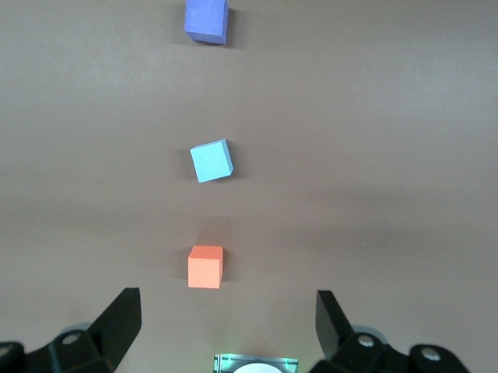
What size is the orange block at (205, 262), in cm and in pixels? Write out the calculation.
True size ~ 8.1 cm
Edge pixels: (204, 287), (206, 246)
Size in pixels = sqrt((206 - 204)**2 + (287 - 246)**2) = 41 px
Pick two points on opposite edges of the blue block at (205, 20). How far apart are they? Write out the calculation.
True size ~ 6.5 cm
Edge pixels: (185, 19), (226, 22)
Size in pixels = sqrt((226 - 185)**2 + (22 - 19)**2) = 41 px
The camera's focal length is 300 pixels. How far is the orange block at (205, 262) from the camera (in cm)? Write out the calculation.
Depth = focal length * true size / size in pixels = 300 * 8.1 / 41 = 59.3 cm
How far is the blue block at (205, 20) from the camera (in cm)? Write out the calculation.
Depth = focal length * true size / size in pixels = 300 * 6.5 / 41 = 47.6 cm
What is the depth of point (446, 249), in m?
0.626
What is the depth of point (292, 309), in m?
0.664
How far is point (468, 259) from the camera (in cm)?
63.0
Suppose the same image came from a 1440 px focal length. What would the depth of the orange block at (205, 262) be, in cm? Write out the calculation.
Depth = focal length * true size / size in pixels = 1440 * 8.1 / 41 = 284.5 cm
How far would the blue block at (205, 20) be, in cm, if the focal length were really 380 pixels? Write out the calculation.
Depth = focal length * true size / size in pixels = 380 * 6.5 / 41 = 60.2 cm
